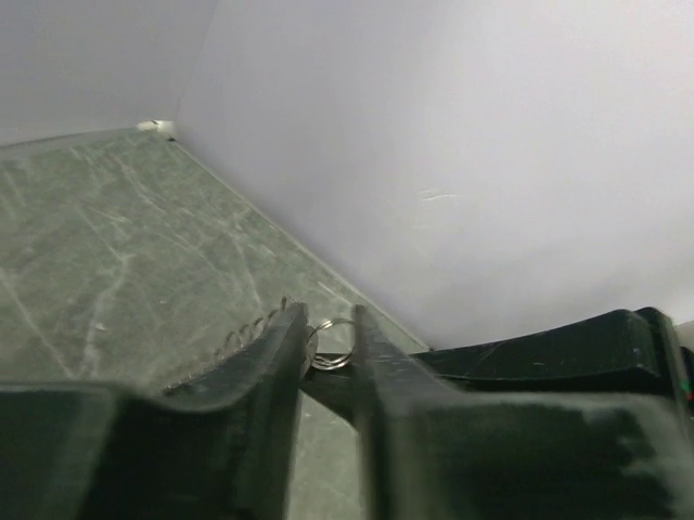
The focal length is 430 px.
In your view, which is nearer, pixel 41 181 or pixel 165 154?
pixel 41 181

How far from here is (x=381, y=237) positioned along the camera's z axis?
72.8 cm

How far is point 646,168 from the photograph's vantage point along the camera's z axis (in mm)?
546

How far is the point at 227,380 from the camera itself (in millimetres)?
79

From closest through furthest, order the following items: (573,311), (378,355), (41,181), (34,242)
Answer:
1. (378,355)
2. (34,242)
3. (41,181)
4. (573,311)

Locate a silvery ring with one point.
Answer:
[335,345]

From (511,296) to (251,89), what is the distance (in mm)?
547

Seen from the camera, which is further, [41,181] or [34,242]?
[41,181]

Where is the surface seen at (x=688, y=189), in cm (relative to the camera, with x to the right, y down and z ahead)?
(44.0, -9.5, 54.0)

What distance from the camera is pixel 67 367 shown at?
1.313 ft

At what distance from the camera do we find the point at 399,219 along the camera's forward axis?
703 millimetres

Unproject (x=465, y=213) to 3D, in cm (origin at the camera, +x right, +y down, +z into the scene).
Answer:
(18.6, -7.6, 65.8)

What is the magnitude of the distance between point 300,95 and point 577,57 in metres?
0.391

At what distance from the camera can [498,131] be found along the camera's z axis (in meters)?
0.593

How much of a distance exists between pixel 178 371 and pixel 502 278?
49.6cm

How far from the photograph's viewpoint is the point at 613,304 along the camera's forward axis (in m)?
0.635

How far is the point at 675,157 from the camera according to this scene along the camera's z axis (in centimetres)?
53.1

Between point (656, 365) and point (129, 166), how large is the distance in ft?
2.240
